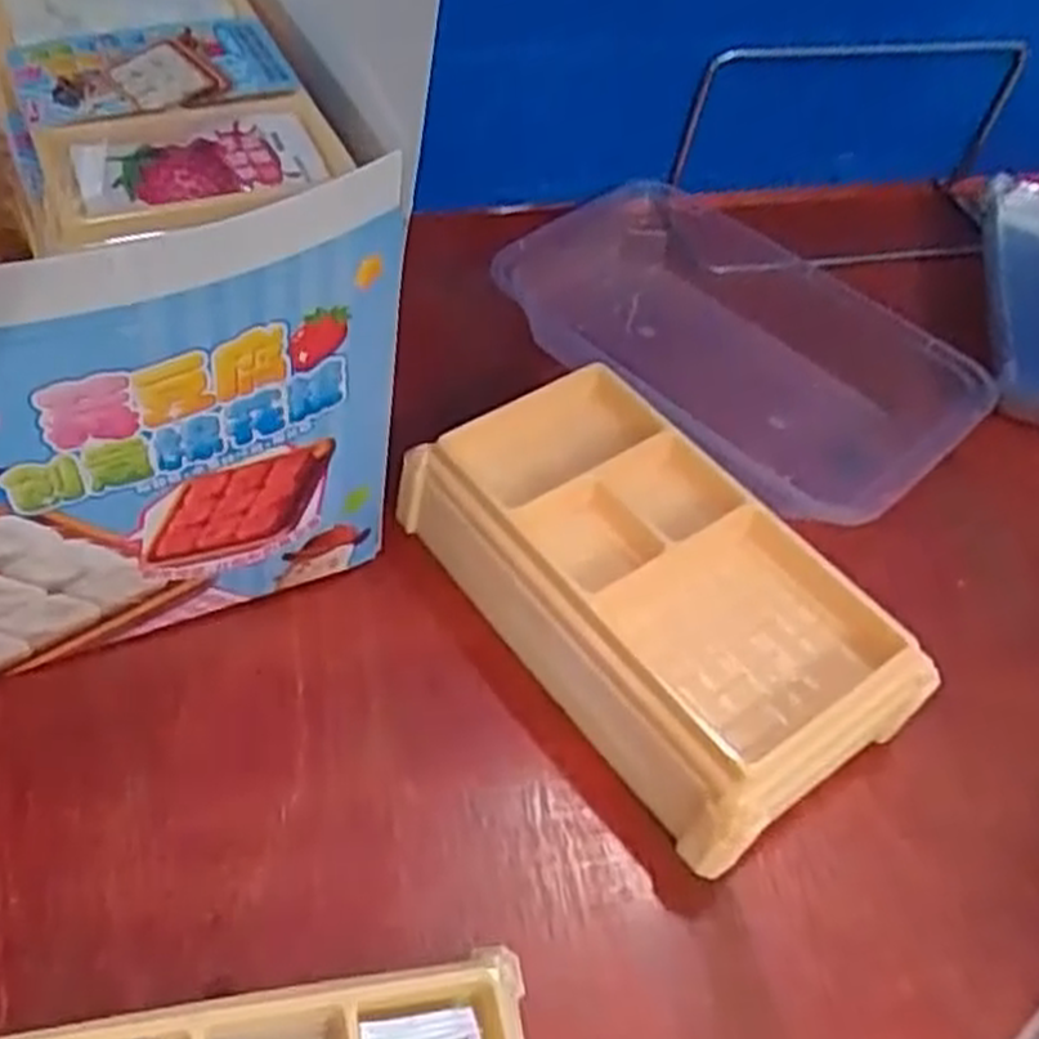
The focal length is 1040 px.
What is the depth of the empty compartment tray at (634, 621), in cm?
30.8
